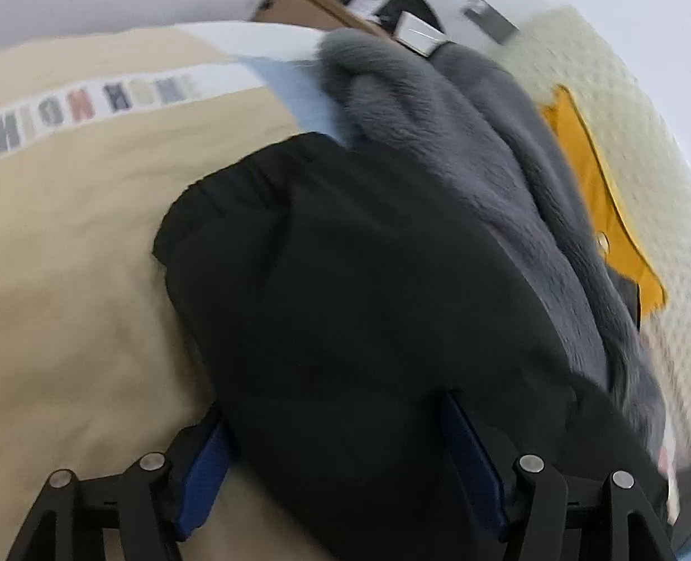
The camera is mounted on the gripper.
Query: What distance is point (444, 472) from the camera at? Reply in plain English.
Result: The distance between the lens and point (444, 472) is 8.9cm.
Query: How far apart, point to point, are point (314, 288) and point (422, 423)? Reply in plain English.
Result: Going straight from point (314, 288) to point (422, 423) covers 5.2cm.
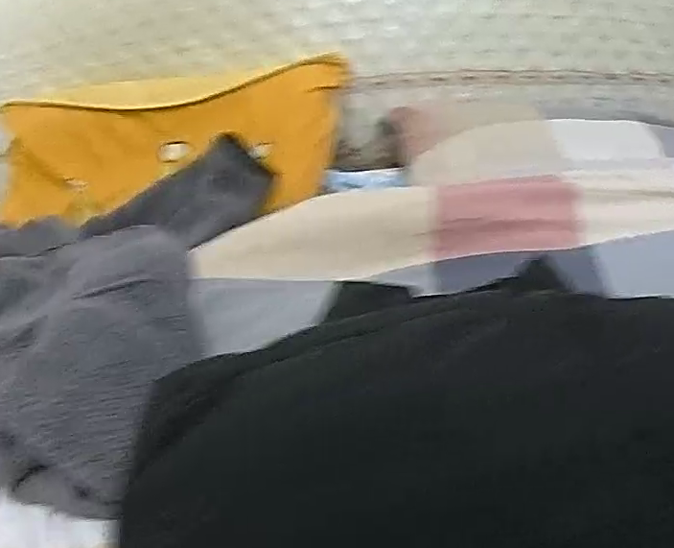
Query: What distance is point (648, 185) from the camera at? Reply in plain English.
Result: The distance between the lens and point (648, 185) is 72.3cm.
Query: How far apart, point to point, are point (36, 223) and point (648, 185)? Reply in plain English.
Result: Going straight from point (36, 223) to point (648, 185) covers 86.6cm.
